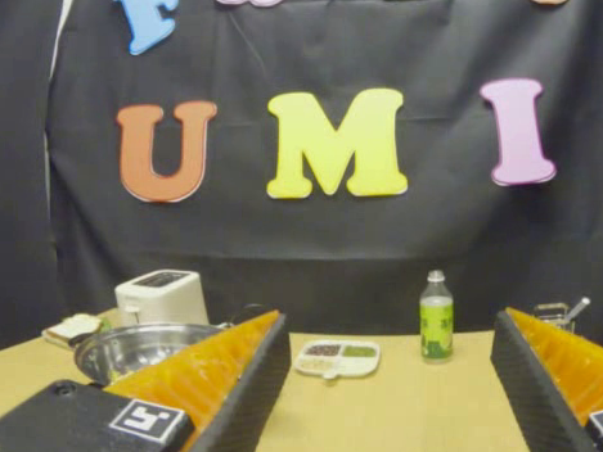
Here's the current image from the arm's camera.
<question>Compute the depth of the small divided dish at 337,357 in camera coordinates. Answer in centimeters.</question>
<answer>77.7 centimeters</answer>
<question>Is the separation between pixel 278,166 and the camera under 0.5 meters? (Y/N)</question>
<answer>N</answer>
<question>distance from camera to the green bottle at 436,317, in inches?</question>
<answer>27.8 inches</answer>
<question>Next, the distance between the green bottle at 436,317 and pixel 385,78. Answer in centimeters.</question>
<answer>68.5 centimeters</answer>
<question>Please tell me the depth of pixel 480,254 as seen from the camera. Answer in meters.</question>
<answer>0.950 meters</answer>
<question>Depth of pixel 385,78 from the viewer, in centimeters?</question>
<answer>98.8 centimeters</answer>
